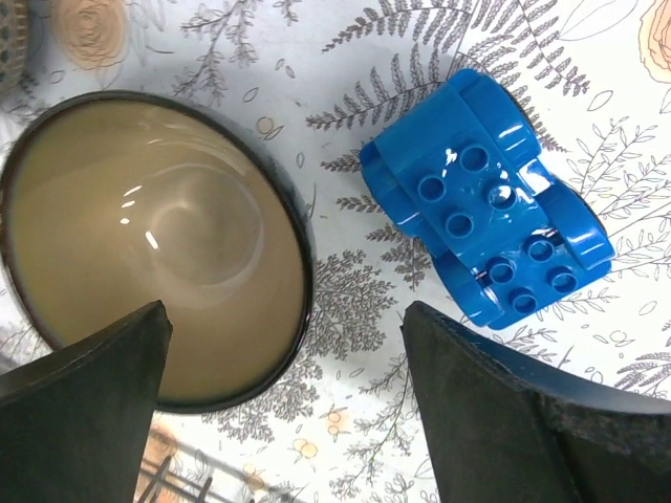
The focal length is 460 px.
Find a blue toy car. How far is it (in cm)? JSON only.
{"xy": [467, 191], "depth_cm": 15.2}
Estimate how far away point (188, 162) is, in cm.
19.5
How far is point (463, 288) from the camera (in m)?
0.17
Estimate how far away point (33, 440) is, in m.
0.07
